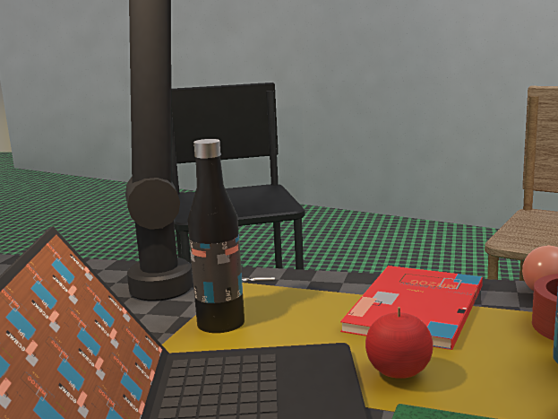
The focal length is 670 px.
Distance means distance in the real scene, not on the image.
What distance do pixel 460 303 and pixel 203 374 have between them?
0.337 m

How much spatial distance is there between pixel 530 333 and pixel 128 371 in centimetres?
45.7

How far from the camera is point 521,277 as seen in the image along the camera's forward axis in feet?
7.149

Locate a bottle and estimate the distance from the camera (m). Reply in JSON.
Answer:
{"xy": [214, 246], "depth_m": 0.788}

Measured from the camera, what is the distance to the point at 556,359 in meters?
0.695

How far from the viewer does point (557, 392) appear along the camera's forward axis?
653 millimetres

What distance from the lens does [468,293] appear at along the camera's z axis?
0.859 meters

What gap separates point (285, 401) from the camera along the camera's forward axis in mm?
643

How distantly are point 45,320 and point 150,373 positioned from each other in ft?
0.461

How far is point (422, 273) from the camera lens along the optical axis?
93.5cm

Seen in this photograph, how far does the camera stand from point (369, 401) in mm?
656

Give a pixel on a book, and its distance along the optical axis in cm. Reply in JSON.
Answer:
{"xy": [418, 299], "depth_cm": 85.1}

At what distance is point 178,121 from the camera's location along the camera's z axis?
2467 mm

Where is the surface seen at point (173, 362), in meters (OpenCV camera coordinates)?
(-0.114, 0.165, 0.727)

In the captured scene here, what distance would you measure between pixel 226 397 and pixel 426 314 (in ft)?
0.927

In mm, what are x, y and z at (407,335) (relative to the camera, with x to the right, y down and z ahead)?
(128, 126, 667)
